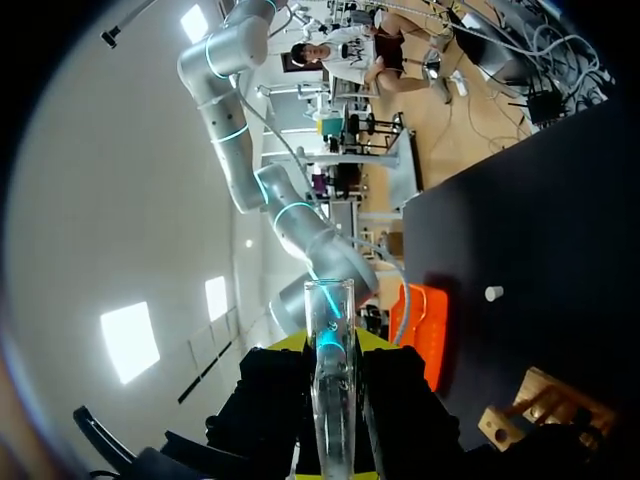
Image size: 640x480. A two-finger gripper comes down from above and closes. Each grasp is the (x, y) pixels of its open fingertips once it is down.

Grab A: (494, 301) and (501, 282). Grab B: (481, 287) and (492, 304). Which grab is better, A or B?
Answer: A

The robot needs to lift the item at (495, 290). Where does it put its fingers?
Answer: [[496, 278], [499, 306]]

